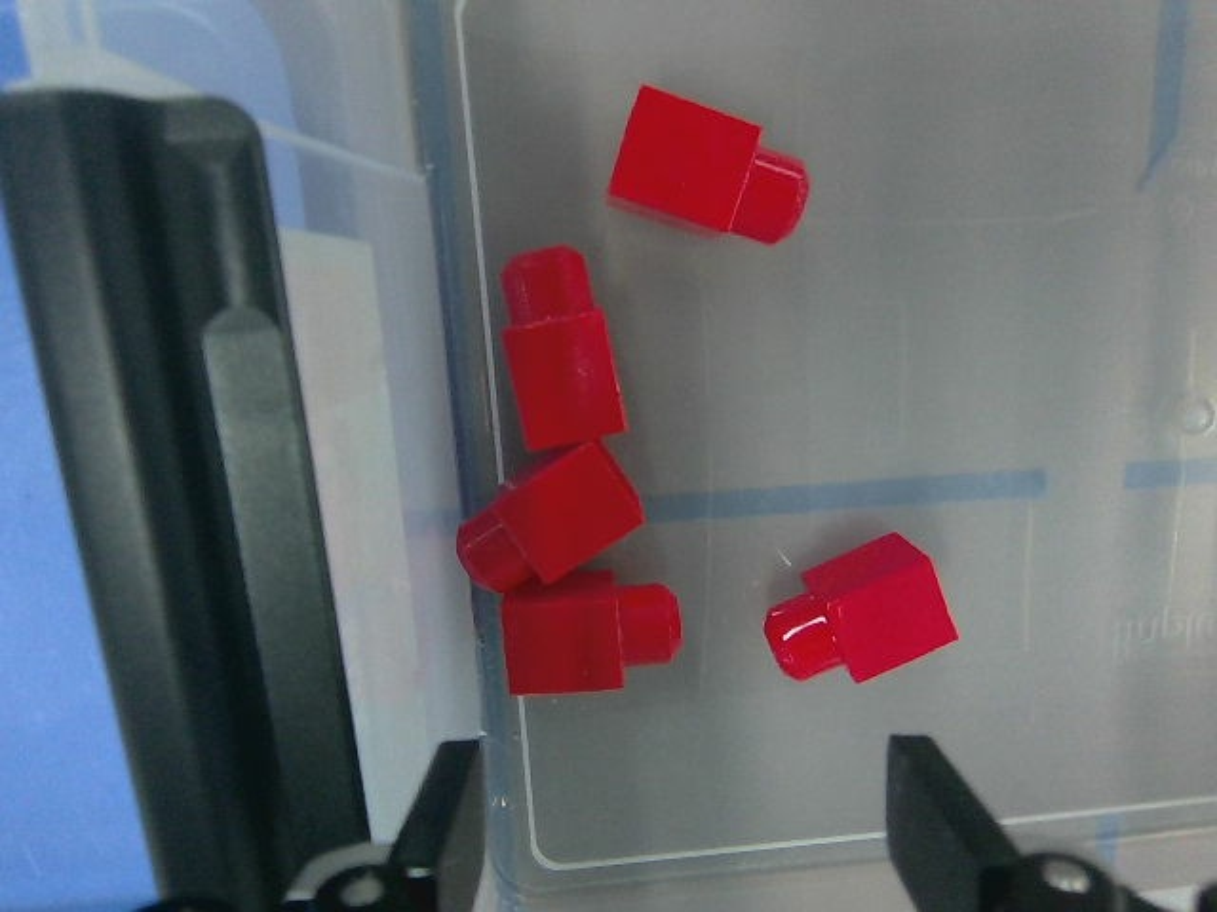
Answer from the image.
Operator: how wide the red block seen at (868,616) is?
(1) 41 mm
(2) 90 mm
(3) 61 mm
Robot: 1
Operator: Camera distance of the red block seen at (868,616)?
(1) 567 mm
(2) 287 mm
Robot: 2
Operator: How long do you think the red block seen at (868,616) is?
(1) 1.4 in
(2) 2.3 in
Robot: 2
